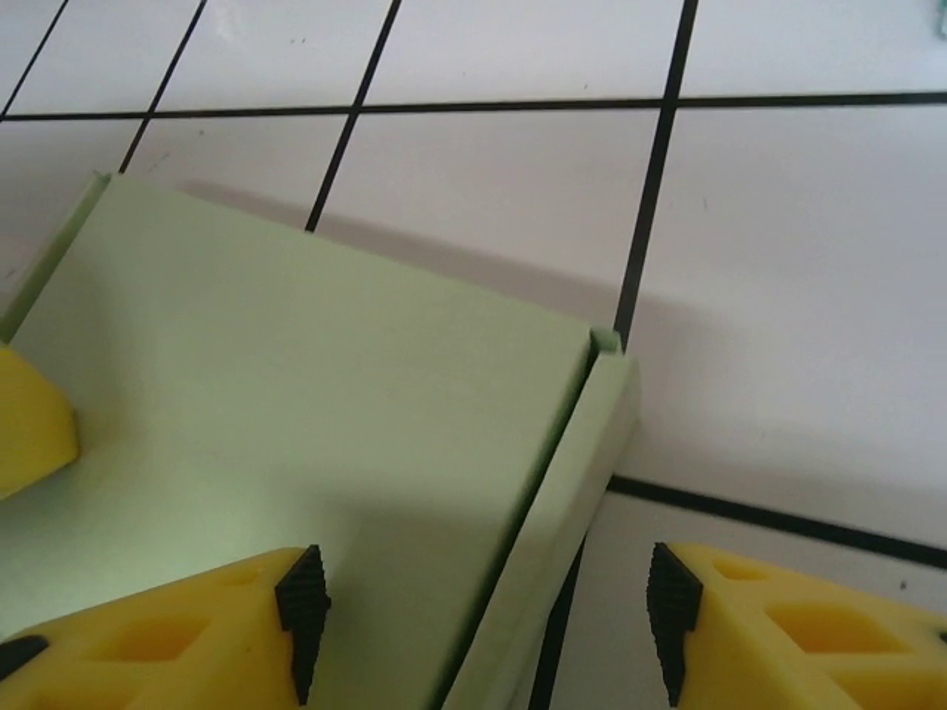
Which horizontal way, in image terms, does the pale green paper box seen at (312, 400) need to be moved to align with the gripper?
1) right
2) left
1) right
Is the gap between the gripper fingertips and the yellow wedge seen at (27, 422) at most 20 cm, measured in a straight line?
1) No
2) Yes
2) Yes
